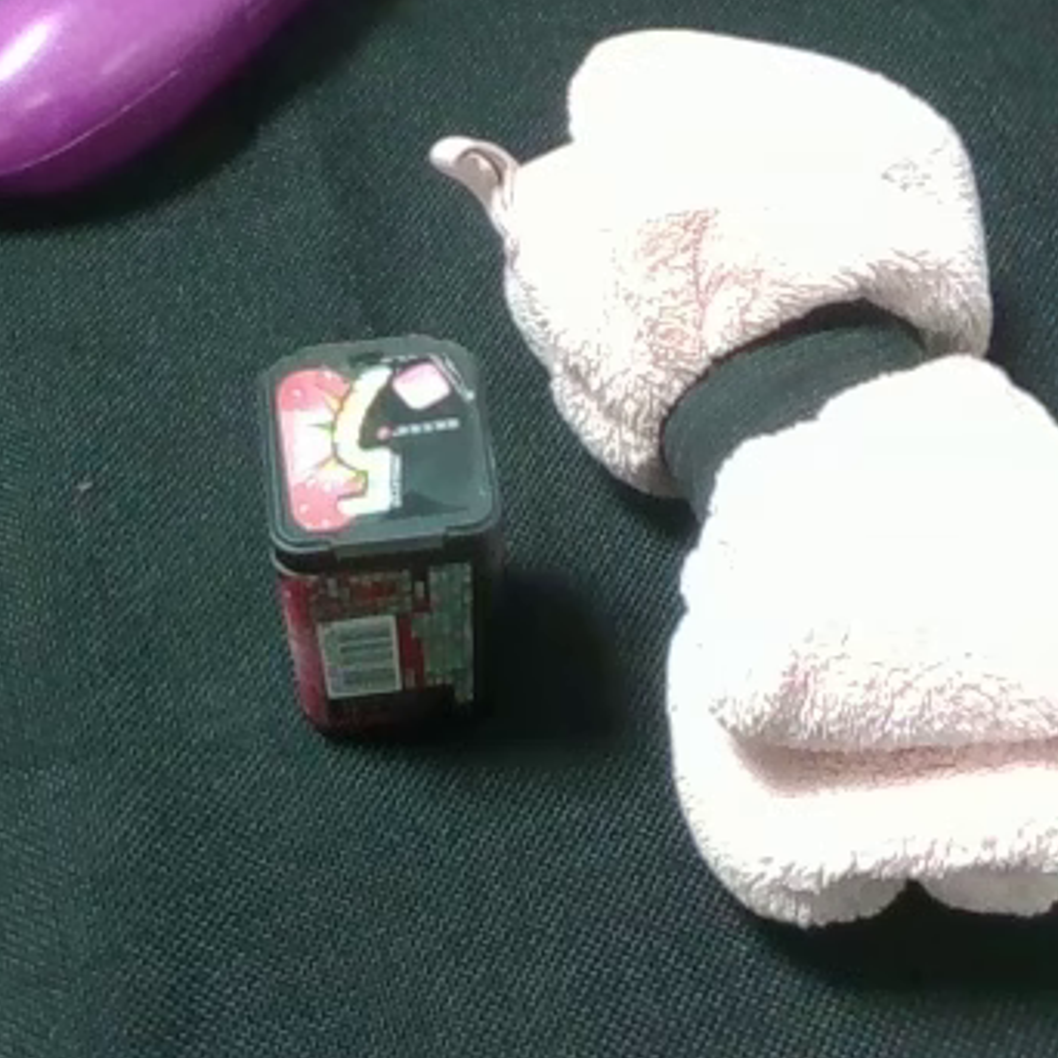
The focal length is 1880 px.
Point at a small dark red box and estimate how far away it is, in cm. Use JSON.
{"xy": [378, 443], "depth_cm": 34.1}
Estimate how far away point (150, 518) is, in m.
0.428
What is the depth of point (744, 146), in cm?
37.7
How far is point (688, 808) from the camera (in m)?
0.357
